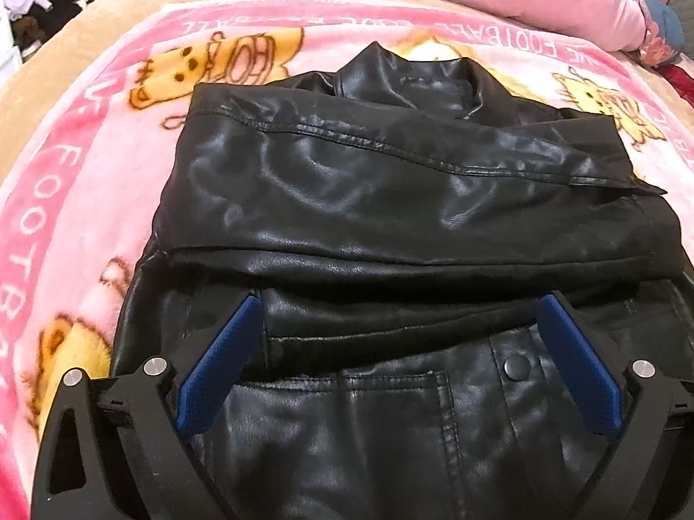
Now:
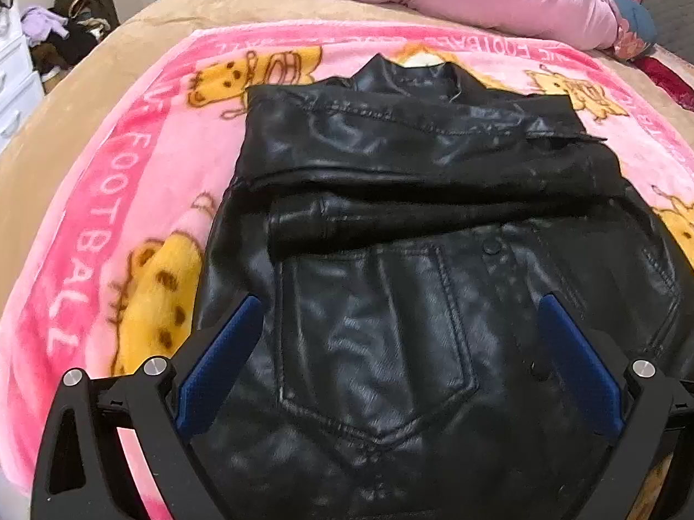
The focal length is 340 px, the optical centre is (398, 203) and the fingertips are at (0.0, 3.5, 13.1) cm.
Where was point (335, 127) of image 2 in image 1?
[299, 162]
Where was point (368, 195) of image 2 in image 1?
[337, 296]
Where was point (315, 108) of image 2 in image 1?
[272, 128]
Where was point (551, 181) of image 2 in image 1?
[604, 263]
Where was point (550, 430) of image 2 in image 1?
out of view
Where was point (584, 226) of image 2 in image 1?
[630, 316]
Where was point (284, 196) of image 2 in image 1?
[213, 284]
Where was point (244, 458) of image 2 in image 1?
out of view
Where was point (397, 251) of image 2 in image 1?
[379, 381]
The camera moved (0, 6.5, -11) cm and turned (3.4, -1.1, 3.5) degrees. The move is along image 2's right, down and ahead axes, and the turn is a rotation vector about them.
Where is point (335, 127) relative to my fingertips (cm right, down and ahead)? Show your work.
In image 1: (299, 162)
Lens distortion: small
Corrected for the turn = (299, 162) rotated by (-3.4, 1.1, -3.5) degrees = (305, 188)
Parallax in y = 188 - 127 = 61 px
Pixels from centre = 188 - 203 = -15 px
Depth = (focal length * move down - pixels from centre * move ahead) / parallax = (340 * 6.5 - (-15) * (-11)) / 61 = (2210 - 165) / 61 = 2045 / 61 = 33.5 cm
Right of the camera ~ -6.3 cm
Down from the camera ~ -7.7 cm
Offset = (right, down, depth) - fingertips = (-6.3, -7.7, 33.5) - (0.0, 3.5, 13.1) = (-6.3, -11.2, 20.4) cm
Would the fingertips close on that exact spot? no
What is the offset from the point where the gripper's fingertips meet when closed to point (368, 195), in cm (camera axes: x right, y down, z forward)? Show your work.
In image 1: (337, 296)
Lens distortion: small
Corrected for the turn = (337, 296) rotated by (-3.4, 1.1, -3.5) degrees = (349, 321)
Parallax in y = 321 - 195 = 126 px
Pixels from centre = 321 - 203 = 118 px
Depth = (focal length * move down - pixels from centre * move ahead) / parallax = (340 * 6.5 - 118 * (-11)) / 126 = (2210 - (-1298)) / 126 = 3508 / 126 = 27.8 cm
Right of the camera = (x - centre x) * depth / focal length = (368 - 398) * 27.8 / 340 = -2.5 cm
Down from the camera = (y - centre y) * depth / focal length = (195 - 203) * 27.8 / 340 = -0.7 cm
Offset = (right, down, depth) - fingertips = (-2.5, -0.7, 27.8) - (0.0, 3.5, 13.1) = (-2.5, -4.2, 14.7) cm
Would the fingertips close on that exact spot? no
